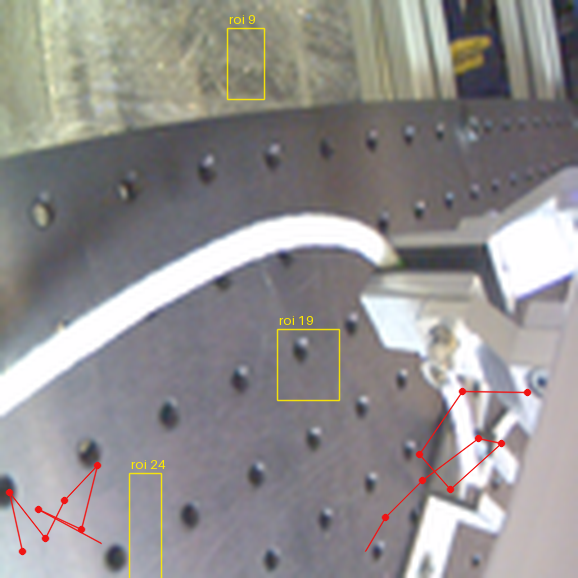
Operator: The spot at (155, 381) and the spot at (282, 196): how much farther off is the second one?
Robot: Something like 27 mm.
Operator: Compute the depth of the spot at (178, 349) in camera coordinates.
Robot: Depth: 131 mm.
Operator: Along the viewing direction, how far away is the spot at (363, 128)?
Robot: The depth is 178 mm.
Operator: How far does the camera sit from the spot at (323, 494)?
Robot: 164 mm.
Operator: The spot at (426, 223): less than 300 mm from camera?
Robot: Yes.
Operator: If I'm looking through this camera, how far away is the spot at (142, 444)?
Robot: Looks like 124 mm.
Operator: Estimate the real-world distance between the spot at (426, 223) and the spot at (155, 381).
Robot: It's about 130 mm.
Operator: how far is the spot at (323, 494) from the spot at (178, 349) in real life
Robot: 69 mm
